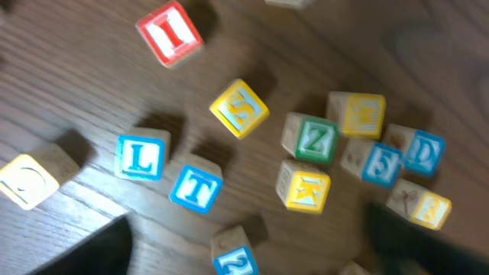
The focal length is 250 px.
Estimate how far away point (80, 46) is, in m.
0.175
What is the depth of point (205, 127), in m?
0.201
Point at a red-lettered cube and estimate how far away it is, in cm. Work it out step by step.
Position in the image: (166, 30)
Edges: (150, 47), (190, 21)
Span in the image = √((190 - 150)² + (47 - 21)²) = 48 px
Actual span ≈ 3.0 cm
Distance = focal length · actual span / span in the image = 250 · 3.0 / 48 = 15.6 cm
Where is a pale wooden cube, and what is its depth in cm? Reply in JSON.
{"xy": [425, 208], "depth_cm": 21.4}
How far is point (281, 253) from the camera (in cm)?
23.8
